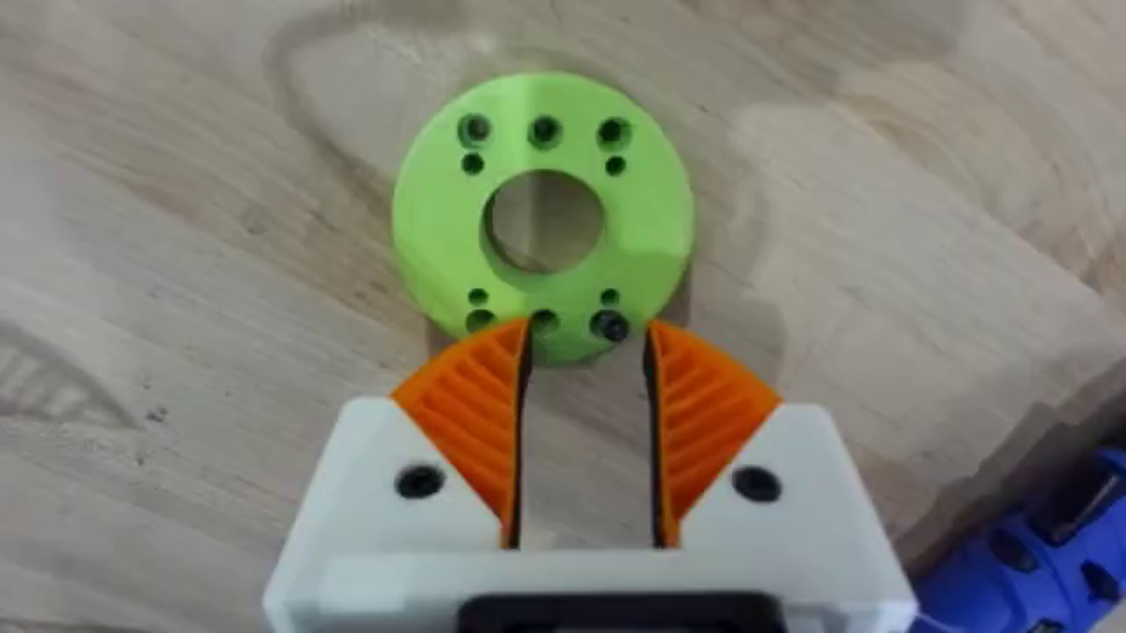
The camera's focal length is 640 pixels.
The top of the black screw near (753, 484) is 12.7 centimetres above the work surface.
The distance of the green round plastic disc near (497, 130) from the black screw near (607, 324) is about 6.6 centimetres.
